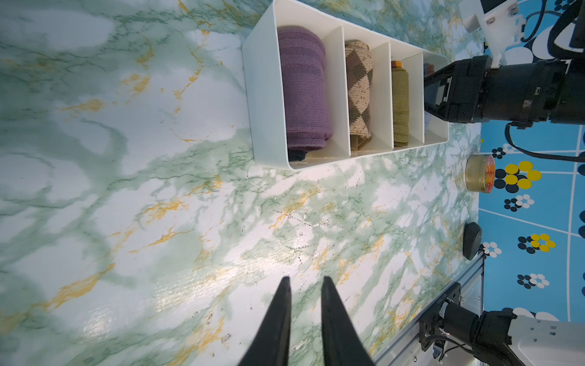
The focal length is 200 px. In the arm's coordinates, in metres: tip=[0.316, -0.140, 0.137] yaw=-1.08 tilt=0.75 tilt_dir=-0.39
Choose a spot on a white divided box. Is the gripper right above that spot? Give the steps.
White divided box: at (285, 13)
Spot straight below the gripper: (225, 224)
Error right in the image ≈ 0.030 m
Error up in the image ≈ 0.164 m
Image right, in the arm's axes = (cos(yaw), sin(yaw)) = (cos(-1.08), sin(-1.08)) = (0.471, -0.882)
Image up, in the arm's axes = (-sin(yaw), cos(yaw)) = (0.882, 0.471)
Move = error right · image right + error up · image up = 0.030 · (0.471, -0.882) + 0.164 · (0.882, 0.471) = (0.159, 0.051) m
Target = tip + move = (0.316, -0.140) + (0.159, 0.051) = (0.475, -0.089) m
Distance to move = √(0.159² + 0.051²) = 0.167 m
Lined up (within 0.02 m)? 0.167 ≥ 0.02, so no
